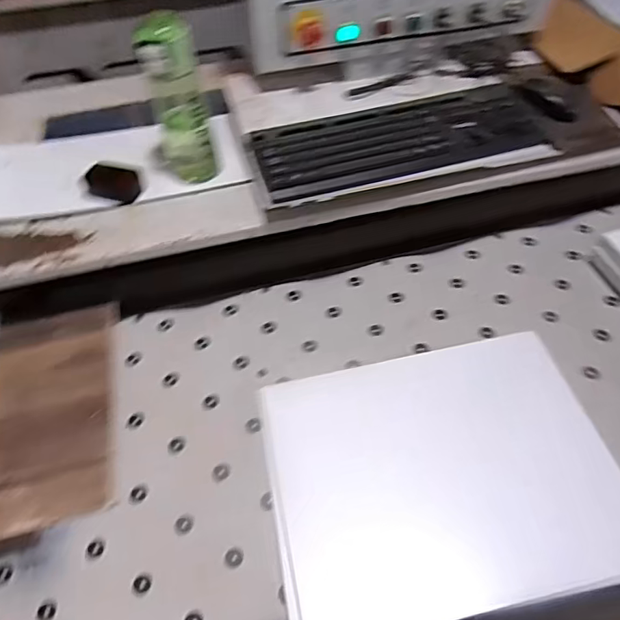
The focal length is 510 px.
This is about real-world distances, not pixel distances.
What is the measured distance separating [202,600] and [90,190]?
0.573 m

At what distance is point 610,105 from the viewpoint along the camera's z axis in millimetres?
800

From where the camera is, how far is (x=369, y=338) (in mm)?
728

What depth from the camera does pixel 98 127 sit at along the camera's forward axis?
0.907m

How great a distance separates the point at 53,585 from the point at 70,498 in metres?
0.092

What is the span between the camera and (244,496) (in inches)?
23.50

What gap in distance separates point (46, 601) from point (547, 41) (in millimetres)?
1057

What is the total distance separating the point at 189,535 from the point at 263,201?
438 millimetres

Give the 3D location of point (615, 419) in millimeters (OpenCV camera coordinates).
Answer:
(374, 134, 621)

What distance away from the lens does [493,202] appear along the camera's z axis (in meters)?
1.245

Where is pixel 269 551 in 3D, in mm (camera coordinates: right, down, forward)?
(-43, 263, 550)

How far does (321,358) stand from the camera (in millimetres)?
717

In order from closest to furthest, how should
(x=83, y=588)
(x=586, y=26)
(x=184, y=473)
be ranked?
1. (x=83, y=588)
2. (x=184, y=473)
3. (x=586, y=26)

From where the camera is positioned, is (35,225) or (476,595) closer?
(476,595)

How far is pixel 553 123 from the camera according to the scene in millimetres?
784

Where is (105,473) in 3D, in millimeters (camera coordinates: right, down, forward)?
(-252, 201, 622)

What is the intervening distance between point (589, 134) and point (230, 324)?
0.614 metres

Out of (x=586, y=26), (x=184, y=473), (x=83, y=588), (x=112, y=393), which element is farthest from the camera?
(x=586, y=26)

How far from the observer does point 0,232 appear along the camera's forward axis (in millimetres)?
723

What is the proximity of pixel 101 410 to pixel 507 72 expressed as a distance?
0.837 m

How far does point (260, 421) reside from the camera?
0.648 meters

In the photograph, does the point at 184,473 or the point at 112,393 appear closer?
the point at 184,473

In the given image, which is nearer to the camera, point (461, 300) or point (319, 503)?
point (319, 503)
